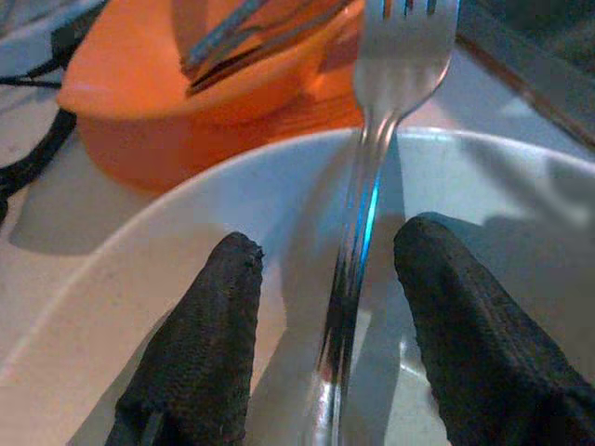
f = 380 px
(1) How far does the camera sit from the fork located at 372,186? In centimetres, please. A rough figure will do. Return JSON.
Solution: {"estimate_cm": 10}
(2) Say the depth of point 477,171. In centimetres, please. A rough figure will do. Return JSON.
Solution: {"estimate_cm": 10}
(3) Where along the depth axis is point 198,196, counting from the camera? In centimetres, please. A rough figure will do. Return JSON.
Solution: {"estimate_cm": 11}
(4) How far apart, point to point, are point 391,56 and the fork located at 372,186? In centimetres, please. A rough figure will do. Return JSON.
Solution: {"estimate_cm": 4}
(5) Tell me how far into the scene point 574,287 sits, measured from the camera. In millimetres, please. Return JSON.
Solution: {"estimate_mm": 95}
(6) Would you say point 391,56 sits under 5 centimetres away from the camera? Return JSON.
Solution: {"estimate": false}
